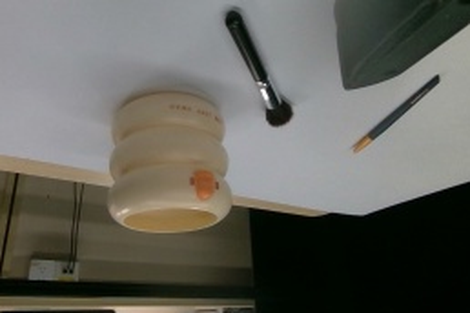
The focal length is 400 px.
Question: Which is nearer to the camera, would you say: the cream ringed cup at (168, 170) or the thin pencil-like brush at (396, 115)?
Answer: The cream ringed cup.

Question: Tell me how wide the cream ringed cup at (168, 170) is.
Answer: 3.8 inches.

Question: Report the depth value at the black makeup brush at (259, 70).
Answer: 11.8 inches.

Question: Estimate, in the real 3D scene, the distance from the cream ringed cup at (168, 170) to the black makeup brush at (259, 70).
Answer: 4.0 inches.

